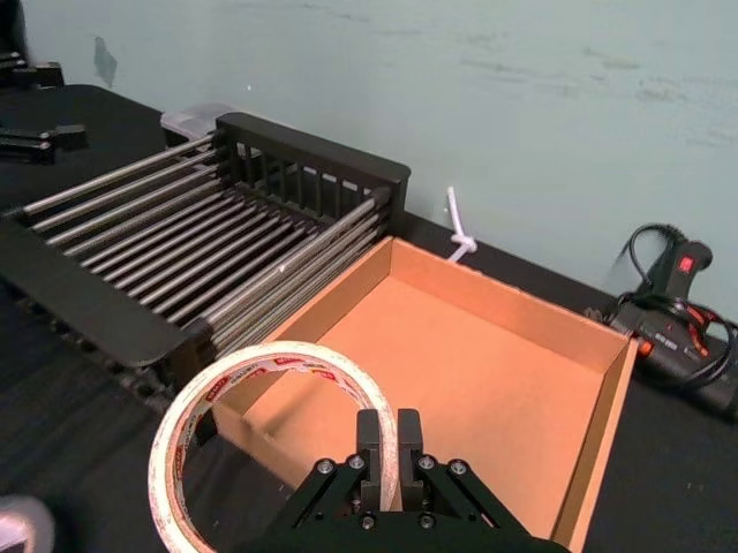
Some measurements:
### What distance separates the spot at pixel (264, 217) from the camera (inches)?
17.6

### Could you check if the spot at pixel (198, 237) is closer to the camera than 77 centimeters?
Yes

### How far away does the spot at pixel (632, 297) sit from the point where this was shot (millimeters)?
335

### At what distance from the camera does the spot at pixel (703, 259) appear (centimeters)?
33.3

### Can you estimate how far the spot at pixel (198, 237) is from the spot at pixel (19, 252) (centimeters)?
15.5

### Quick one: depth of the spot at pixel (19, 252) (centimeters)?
26.7

